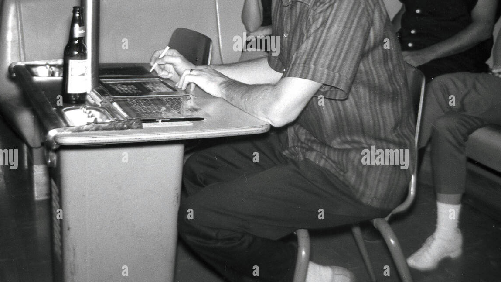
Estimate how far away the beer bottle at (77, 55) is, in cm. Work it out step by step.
Opposite edges: (75, 5), (75, 104)
True size: about 29.9 cm
Size in the image = 104 - 5 = 99 px
Focal length: about 630 px
Distance from the camera = focal length * true size / size in the image = 630 * 29.9 / 99 = 190.3 cm
